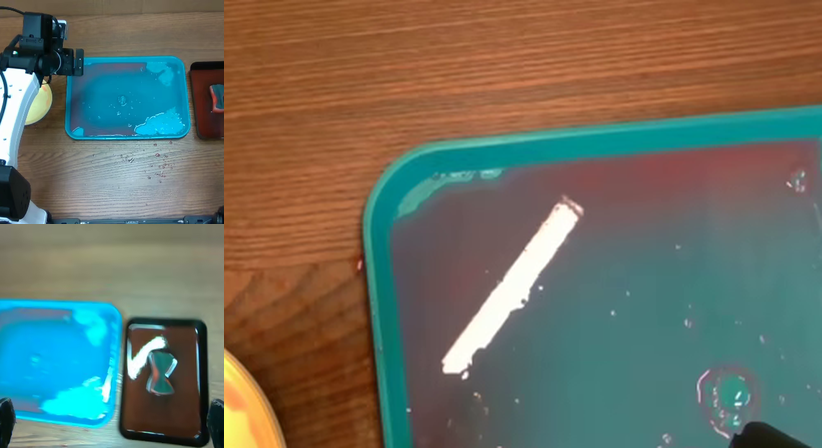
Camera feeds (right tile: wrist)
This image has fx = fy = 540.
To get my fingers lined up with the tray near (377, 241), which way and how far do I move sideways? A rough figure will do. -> left: 2 in
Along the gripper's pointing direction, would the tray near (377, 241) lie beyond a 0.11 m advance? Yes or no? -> yes
